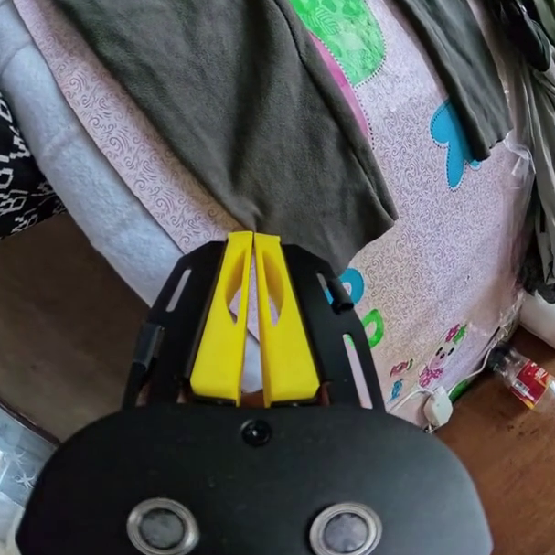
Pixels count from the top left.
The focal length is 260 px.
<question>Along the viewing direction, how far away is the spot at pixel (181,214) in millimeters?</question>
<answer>179</answer>
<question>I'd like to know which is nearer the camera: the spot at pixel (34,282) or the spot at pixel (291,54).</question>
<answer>spot at pixel (291,54)</answer>
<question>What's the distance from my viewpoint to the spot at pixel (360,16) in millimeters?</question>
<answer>146</answer>
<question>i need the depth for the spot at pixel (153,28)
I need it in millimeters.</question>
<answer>105</answer>
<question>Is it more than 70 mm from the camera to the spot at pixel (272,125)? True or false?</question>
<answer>True.</answer>
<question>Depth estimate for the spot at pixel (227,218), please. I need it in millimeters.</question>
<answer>191</answer>
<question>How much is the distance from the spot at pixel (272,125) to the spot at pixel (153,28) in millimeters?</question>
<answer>114</answer>
